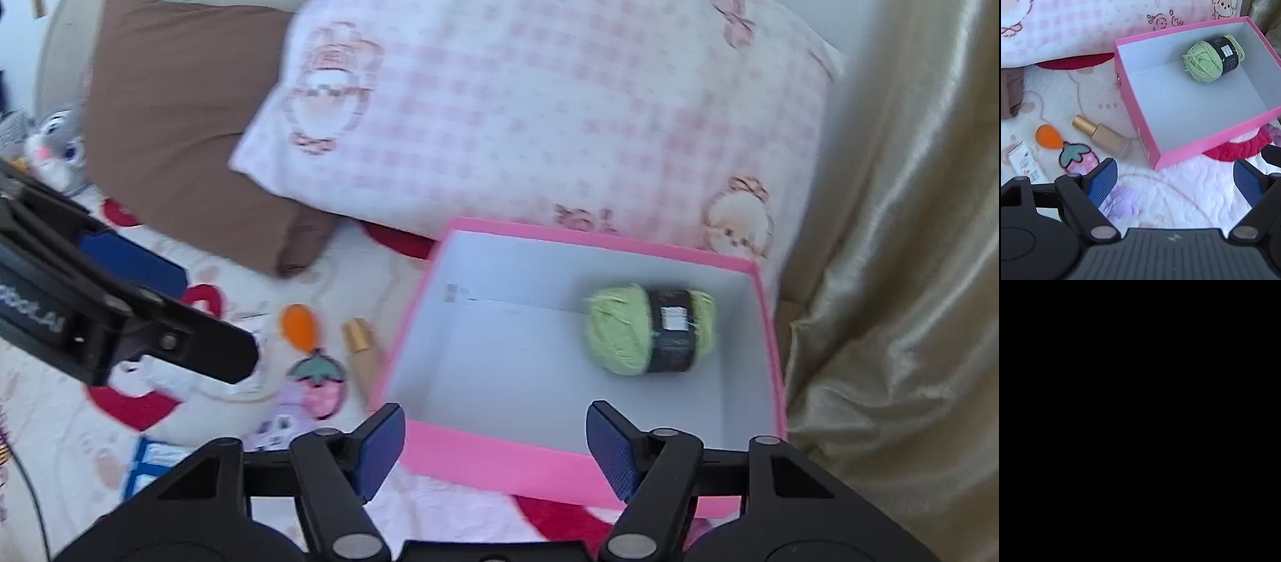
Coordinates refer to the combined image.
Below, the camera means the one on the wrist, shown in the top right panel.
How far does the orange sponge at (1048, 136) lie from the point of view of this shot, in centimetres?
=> It's about 36.3 centimetres away.
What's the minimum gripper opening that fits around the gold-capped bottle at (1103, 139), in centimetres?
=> 3.6 centimetres
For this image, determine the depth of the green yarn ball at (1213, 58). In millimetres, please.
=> 442 millimetres.
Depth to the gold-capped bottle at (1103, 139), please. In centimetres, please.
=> It's about 38.8 centimetres away.
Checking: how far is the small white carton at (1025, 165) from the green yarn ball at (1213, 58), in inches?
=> The distance is about 15.2 inches.
